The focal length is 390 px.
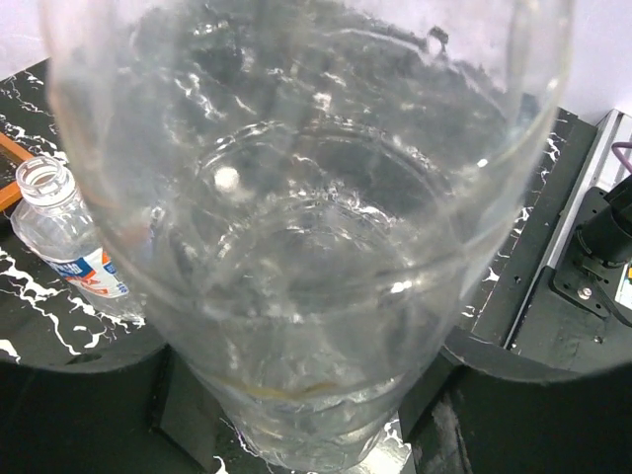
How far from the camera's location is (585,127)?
25.13 inches

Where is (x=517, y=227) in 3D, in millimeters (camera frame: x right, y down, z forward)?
(265, -17, 505)

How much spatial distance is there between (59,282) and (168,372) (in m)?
0.397

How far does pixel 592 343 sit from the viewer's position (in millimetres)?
425

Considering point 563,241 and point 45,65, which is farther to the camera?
point 45,65

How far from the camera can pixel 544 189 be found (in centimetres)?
55.0

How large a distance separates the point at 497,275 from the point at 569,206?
0.173m

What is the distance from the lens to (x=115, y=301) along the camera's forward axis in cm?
33.4

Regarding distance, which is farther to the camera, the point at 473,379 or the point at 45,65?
the point at 45,65

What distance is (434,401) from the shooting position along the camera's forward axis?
8.2 centimetres

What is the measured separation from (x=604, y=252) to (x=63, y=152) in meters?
0.687

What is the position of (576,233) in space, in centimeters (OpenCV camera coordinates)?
(33.6, -0.9, 49.4)

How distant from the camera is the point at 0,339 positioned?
36.4cm

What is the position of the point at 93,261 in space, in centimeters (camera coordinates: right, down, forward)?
(-16.2, 1.5, 27.6)

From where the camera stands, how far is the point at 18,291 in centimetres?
38.9

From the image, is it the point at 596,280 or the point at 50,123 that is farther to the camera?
the point at 50,123

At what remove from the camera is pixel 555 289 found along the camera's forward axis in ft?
1.487

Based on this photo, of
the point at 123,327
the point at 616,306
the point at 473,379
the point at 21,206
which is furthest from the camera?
the point at 616,306

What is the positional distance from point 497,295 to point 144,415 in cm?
45.2

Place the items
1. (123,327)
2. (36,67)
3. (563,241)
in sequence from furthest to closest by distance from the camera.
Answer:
(36,67), (563,241), (123,327)

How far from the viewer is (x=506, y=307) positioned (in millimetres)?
444

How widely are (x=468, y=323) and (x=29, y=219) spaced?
0.412 m
